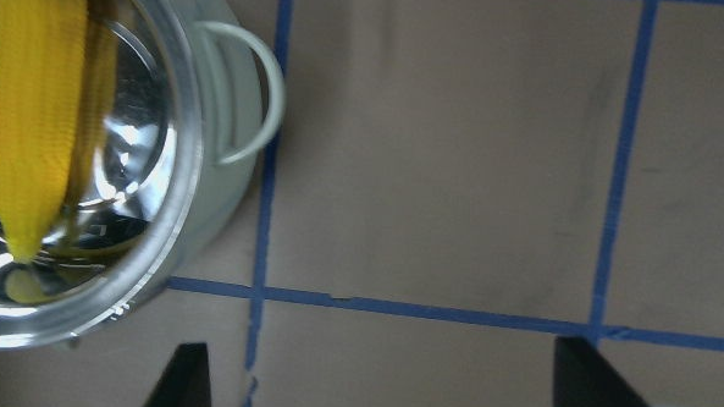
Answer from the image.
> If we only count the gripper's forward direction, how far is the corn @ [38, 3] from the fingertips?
Still 16.0 centimetres.
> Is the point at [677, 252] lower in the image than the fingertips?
No.
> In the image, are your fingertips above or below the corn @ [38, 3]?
The fingertips appear below the corn @ [38, 3] in the image.
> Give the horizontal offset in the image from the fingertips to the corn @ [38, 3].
About 17.6 centimetres to the left, I think.
